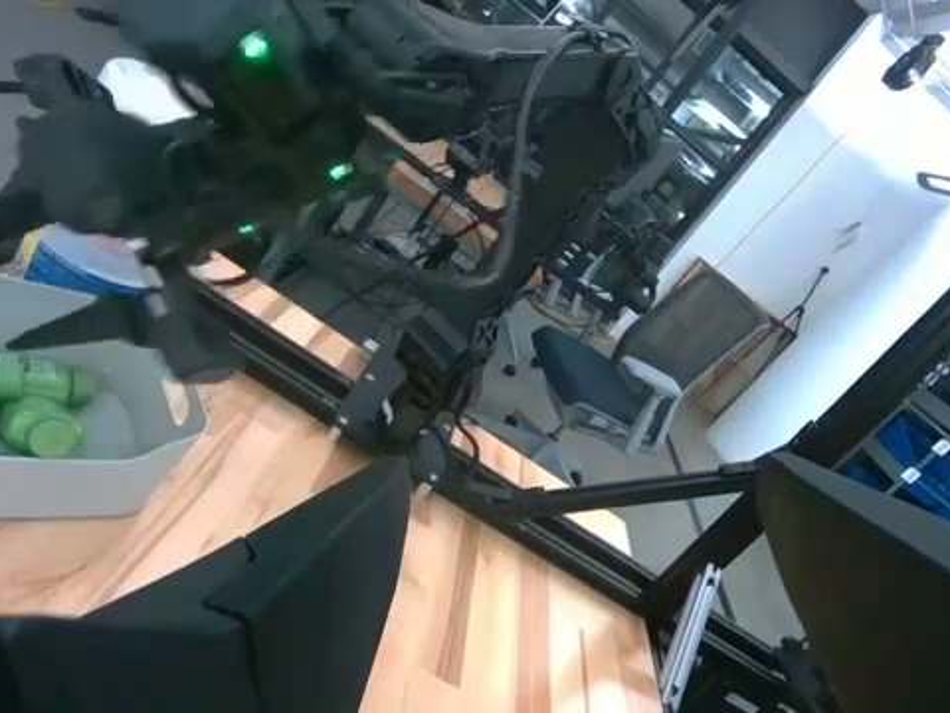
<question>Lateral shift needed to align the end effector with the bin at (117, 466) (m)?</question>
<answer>Left by 0.266 meters.</answer>
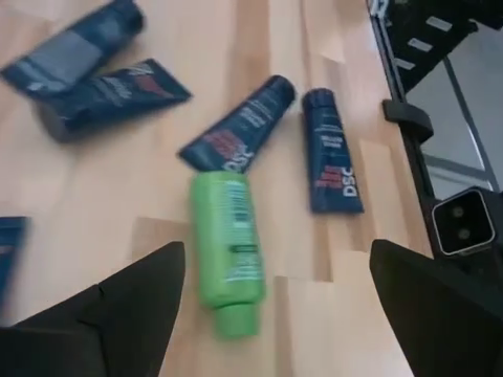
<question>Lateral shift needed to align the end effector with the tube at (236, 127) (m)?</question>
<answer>Left by 0.022 meters.</answer>
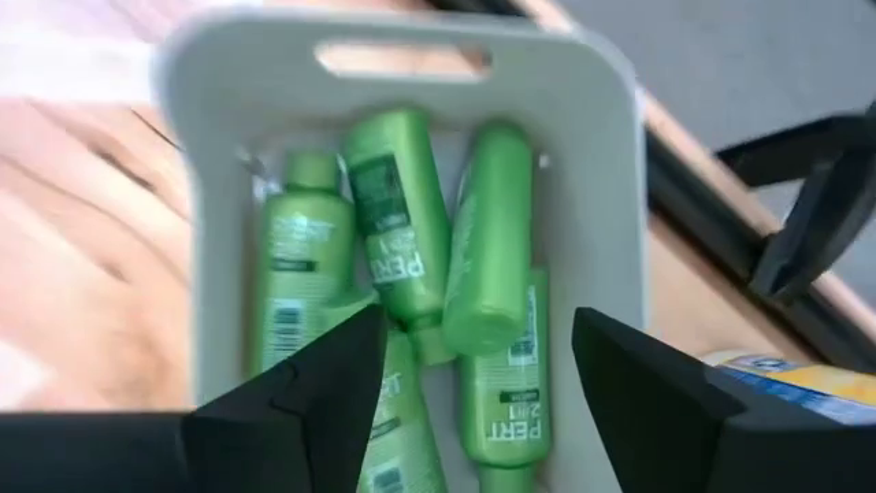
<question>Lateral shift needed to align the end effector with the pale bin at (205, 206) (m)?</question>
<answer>Left by 0.087 meters.</answer>
